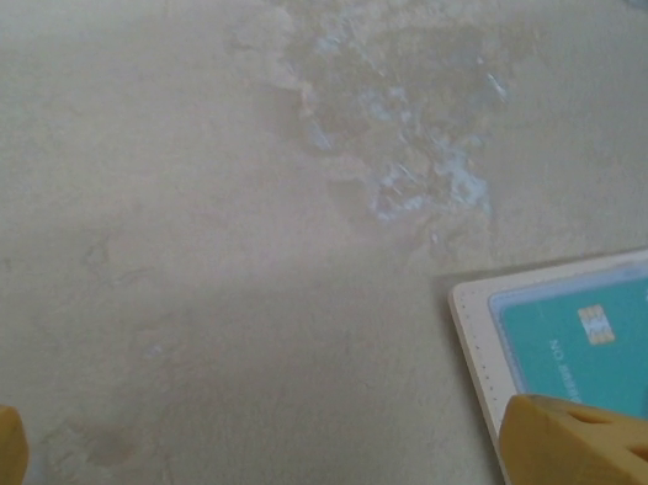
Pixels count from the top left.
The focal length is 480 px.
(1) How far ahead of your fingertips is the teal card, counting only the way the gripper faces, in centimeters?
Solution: 4.9
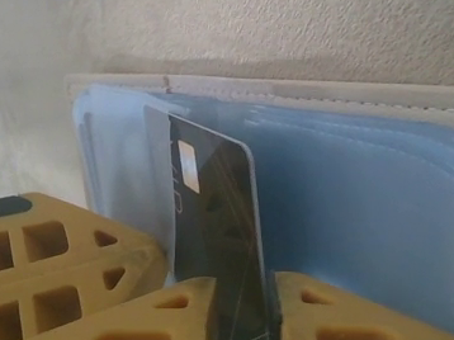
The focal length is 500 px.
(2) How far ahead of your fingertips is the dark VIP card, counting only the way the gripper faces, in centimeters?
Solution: 1.6
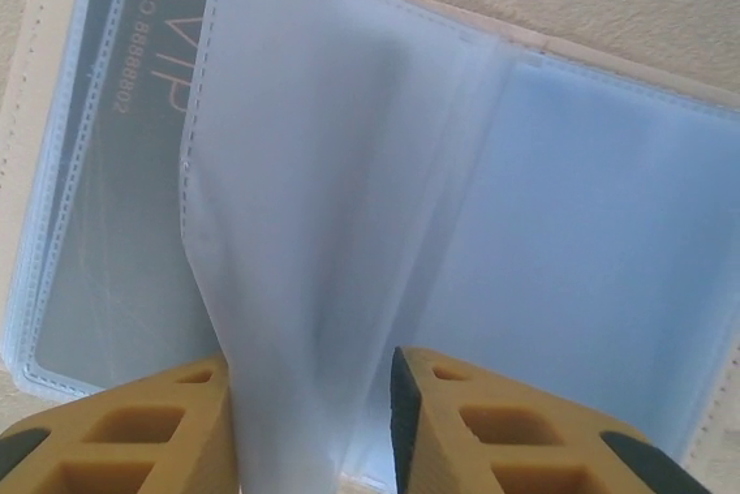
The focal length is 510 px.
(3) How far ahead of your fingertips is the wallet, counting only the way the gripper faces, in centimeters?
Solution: 2.3
